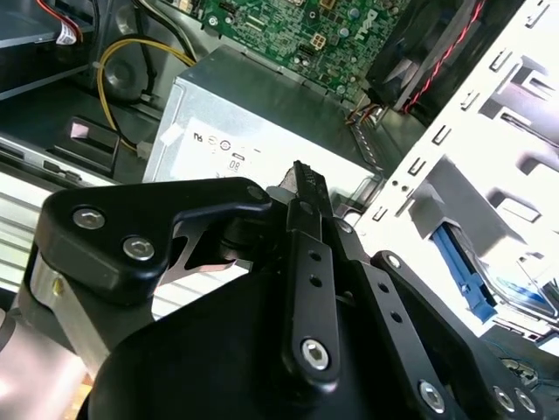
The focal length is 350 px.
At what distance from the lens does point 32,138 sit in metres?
0.23

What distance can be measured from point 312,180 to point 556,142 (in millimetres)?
344

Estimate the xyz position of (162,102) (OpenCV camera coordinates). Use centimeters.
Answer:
(-11.8, -10.7, 35.3)

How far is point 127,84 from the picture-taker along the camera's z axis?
34.3 centimetres

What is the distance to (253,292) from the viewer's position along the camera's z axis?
84mm

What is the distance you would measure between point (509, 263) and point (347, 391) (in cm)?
26.2

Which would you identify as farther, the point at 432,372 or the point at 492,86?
the point at 492,86

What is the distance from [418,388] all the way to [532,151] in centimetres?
39.3

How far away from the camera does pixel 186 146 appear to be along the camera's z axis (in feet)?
0.71

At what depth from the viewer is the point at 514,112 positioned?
32.2 centimetres

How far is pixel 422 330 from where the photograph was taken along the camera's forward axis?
102 mm

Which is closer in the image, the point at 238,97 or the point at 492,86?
the point at 492,86

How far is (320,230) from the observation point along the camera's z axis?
0.12 meters

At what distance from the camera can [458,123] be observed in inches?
7.36

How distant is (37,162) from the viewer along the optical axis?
0.710 ft

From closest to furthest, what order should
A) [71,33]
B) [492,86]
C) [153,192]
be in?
[153,192] → [492,86] → [71,33]

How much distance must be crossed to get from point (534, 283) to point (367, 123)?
0.24 m

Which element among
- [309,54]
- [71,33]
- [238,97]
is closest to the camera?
[238,97]

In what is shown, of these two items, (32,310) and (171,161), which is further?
(171,161)

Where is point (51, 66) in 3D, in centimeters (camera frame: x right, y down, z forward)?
(-18.1, -11.2, 27.3)

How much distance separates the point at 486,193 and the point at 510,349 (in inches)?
72.23

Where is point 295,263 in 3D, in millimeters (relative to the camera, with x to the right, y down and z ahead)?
(4, 14, 89)

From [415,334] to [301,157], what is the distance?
0.15m
